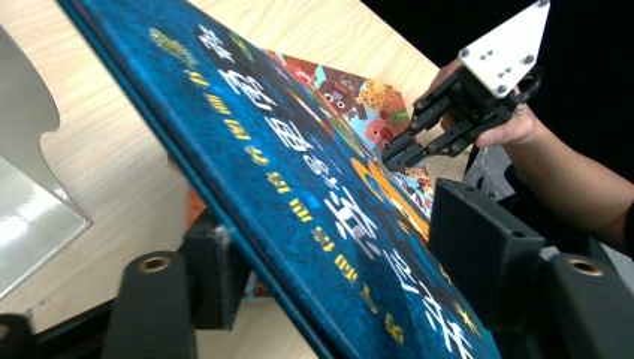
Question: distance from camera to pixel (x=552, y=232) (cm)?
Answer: 51.0 centimeters

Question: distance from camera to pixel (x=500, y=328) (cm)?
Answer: 7.7 centimeters

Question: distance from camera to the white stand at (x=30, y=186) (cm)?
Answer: 22.9 centimeters

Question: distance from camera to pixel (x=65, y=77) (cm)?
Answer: 27.9 centimeters

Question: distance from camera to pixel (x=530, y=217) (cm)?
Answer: 53.0 centimeters

